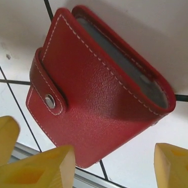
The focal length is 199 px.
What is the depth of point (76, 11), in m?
0.109
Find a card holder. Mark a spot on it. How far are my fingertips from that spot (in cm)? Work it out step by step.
Where the fingertips would meet: pixel (114, 154), depth ≈ 9.3 cm
Card holder: pixel (95, 104), depth ≈ 10.8 cm
Ahead = object depth − fingertip depth = 10.8 − 9.3 = 1.5 cm
Right of the fingertips ≈ -1.0 cm
Down from the fingertips ≈ -2.2 cm
Straight-line distance = √(ahead² + right² + down²) = √(1.5² + (-1.0)² + (-2.2)²) = 2.8 cm
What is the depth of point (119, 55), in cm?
10.2
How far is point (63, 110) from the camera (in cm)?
12.3
